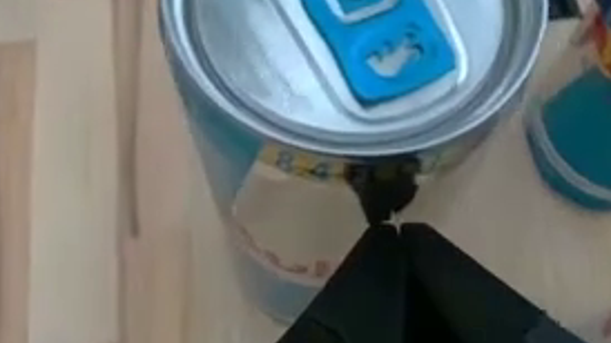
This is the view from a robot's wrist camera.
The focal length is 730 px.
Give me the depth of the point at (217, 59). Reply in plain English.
From the viewpoint of this photo, the point at (217, 59) is 4.0in away.

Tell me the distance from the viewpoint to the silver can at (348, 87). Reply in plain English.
Measured from the camera, the silver can at (348, 87) is 4.0in away.

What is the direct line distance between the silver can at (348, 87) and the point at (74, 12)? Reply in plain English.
The distance separating the silver can at (348, 87) and the point at (74, 12) is roughly 14.0in.

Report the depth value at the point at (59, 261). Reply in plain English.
Relative to the camera, the point at (59, 261) sits at a depth of 14.3in.

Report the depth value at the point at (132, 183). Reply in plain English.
The point at (132, 183) appears at a camera distance of 15.0in.

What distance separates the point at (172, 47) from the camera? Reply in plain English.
The distance between the lens and the point at (172, 47) is 4.1in.

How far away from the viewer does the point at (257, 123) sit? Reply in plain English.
The distance between the lens and the point at (257, 123) is 4.0in.

